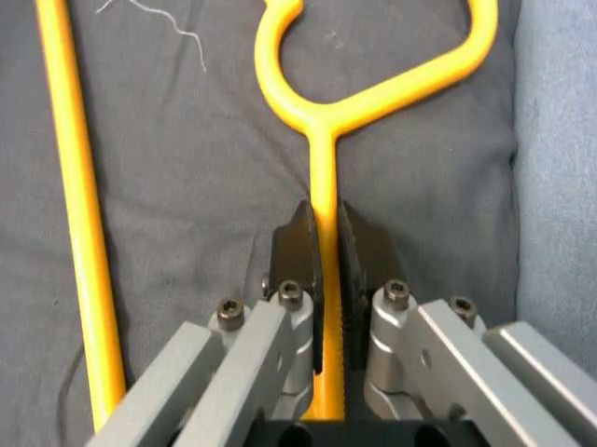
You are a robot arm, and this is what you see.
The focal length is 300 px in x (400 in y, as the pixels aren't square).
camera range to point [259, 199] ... 14.4 centimetres
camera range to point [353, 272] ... 10.0 centimetres
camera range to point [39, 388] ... 13.0 centimetres
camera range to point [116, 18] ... 15.3 centimetres
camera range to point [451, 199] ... 13.9 centimetres
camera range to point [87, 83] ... 15.2 centimetres
